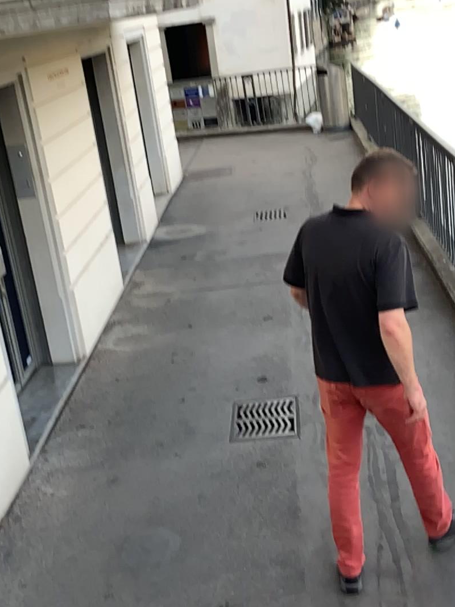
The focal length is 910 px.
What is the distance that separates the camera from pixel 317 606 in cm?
379

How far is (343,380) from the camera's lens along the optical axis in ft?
11.7

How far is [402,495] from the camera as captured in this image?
168 inches

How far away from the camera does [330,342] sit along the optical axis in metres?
3.54

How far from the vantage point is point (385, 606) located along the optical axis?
12.2ft

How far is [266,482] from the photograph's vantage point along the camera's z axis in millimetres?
4854

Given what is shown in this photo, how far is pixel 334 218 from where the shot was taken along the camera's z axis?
346 centimetres

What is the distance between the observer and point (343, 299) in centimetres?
341

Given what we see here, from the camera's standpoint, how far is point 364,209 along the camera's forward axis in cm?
342
